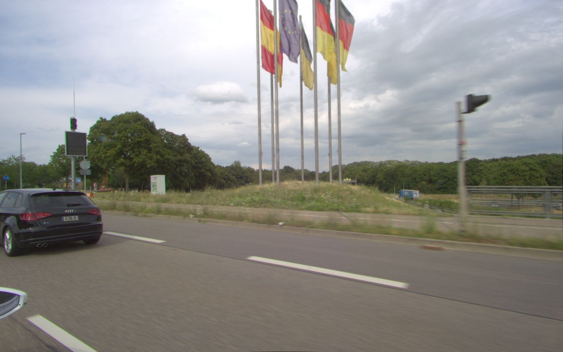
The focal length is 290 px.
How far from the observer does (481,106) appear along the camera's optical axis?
23.9 feet

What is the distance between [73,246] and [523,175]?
302 ft

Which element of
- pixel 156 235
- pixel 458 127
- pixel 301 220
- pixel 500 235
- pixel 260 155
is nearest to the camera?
pixel 500 235

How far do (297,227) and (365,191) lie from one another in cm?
1707

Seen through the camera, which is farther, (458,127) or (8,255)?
(458,127)

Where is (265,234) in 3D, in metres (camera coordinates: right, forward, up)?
(-0.49, 8.84, -1.58)

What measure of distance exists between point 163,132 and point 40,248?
53.0 metres

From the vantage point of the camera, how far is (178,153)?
5208cm

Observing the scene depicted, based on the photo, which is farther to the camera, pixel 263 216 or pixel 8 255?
pixel 263 216

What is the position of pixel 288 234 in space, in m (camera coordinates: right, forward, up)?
(0.22, 8.92, -1.59)

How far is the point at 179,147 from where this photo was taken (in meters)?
54.0

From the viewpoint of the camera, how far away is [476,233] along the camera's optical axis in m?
7.09

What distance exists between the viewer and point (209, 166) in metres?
68.3

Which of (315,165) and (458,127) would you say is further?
(315,165)

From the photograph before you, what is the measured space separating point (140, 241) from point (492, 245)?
8.78 metres

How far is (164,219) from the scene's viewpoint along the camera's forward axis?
41.3 feet

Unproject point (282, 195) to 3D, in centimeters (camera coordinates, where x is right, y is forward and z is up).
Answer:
(2, 2131, -103)

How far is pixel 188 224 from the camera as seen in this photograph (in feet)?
36.5

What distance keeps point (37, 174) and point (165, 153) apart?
52.7 m

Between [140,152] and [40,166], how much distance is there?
5133cm

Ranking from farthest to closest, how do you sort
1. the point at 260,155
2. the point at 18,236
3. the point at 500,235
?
the point at 260,155
the point at 500,235
the point at 18,236

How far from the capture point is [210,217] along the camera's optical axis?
12.0m

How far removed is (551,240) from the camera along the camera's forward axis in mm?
6467
